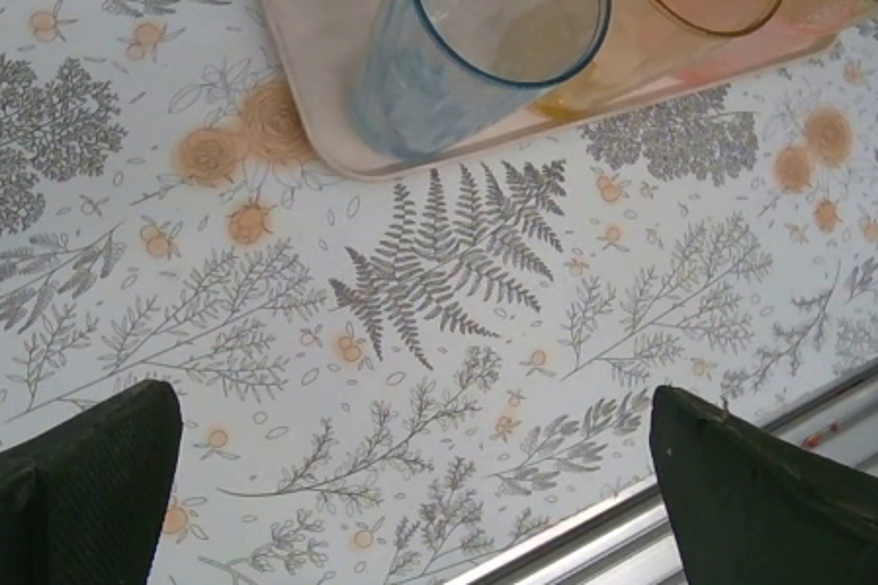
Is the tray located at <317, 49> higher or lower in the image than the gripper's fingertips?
The tray located at <317, 49> is higher in the image.
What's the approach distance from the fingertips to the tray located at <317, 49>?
27.9 centimetres or so.
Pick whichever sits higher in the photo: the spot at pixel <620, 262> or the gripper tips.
The spot at pixel <620, 262> is higher in the photo.
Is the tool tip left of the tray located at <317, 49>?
No.
